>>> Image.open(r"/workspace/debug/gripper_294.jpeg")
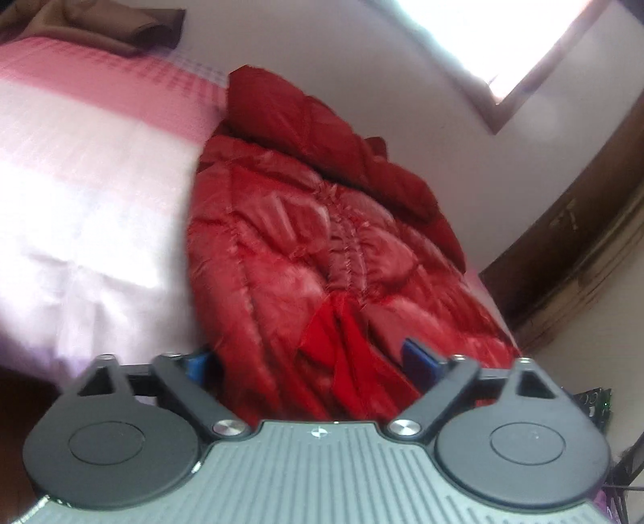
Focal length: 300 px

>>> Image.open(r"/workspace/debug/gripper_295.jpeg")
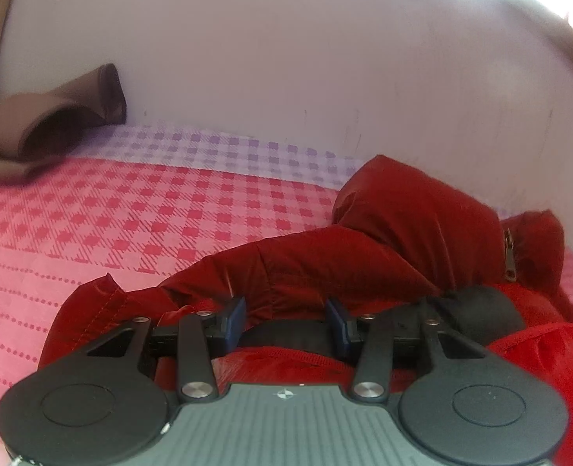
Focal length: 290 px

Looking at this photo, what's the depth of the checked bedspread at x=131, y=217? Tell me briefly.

Its depth is about 23.5 centimetres.

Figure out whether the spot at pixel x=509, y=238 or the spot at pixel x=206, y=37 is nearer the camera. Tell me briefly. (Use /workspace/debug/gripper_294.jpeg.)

The spot at pixel x=206, y=37 is closest.

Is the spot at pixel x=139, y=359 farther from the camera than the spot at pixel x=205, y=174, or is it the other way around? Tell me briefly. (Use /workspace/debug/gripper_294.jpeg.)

The spot at pixel x=205, y=174 lies farther out.

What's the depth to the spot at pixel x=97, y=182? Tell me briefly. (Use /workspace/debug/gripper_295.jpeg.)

The spot at pixel x=97, y=182 sits about 26.5 centimetres away.

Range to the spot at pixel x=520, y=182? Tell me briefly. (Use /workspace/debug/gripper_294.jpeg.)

It's about 80.1 centimetres away.

